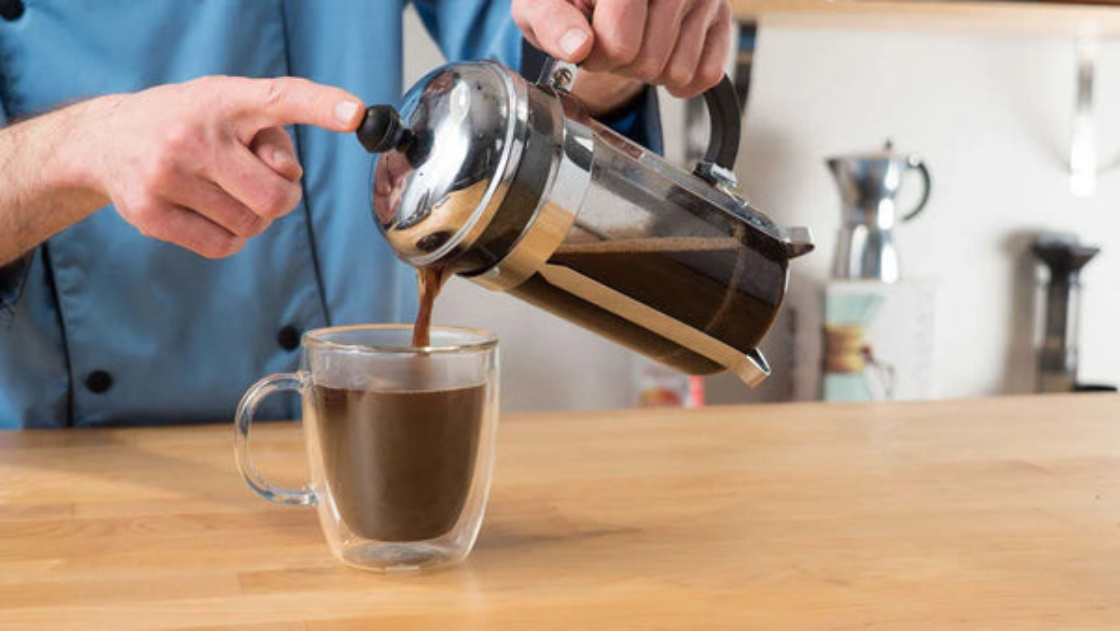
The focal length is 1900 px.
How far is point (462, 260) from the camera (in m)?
0.92
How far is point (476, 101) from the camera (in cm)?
90.3
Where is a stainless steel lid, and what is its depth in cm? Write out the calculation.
Position in the image: (445, 159)
Edges: (402, 258), (488, 62)
Size in pixels = √((488 − 402)² + (258 − 62)²) = 214 px
Real size ≈ 10.1 cm
Distance = focal length × real size / size in pixels = 1900 × 10.1 / 214 = 89.7 cm
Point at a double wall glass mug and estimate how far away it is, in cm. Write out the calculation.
Position in the image: (391, 441)
Edges: (372, 325), (409, 568)
Size in pixels = √((409 − 372)² + (568 − 325)²) = 246 px
Real size ≈ 11.9 cm
Distance = focal length × real size / size in pixels = 1900 × 11.9 / 246 = 91.9 cm
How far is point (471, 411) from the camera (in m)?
0.93
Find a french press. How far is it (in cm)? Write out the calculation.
Position in the image: (579, 215)
Edges: (366, 118), (781, 301)
Size in pixels = √((781 − 366)² + (301 − 118)²) = 454 px
Real size ≈ 22.2 cm
Distance = focal length × real size / size in pixels = 1900 × 22.2 / 454 = 92.9 cm
